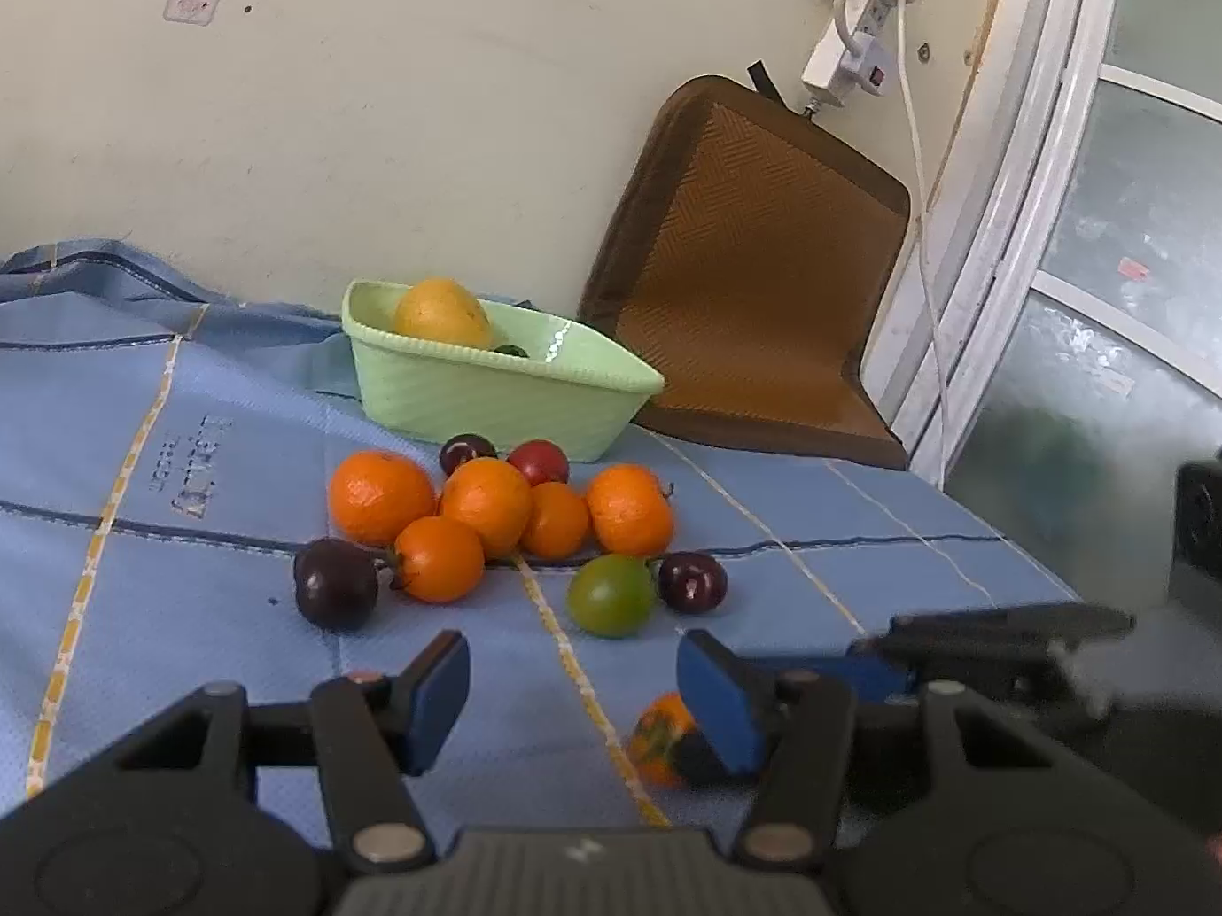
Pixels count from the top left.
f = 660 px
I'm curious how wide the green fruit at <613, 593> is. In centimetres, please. 3.1cm
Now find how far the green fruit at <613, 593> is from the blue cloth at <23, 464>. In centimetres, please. 23.9cm
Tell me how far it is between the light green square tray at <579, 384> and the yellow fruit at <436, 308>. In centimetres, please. 12.4cm
